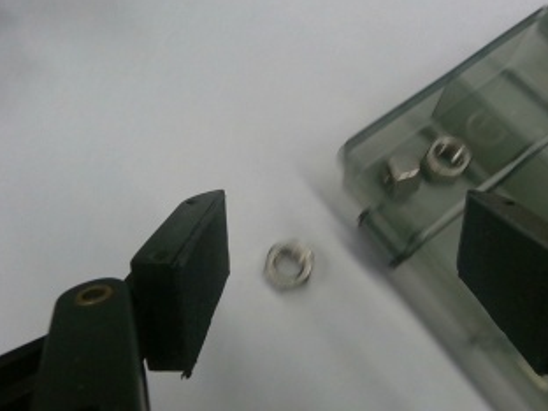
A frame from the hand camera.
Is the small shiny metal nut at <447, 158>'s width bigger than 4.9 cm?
nope
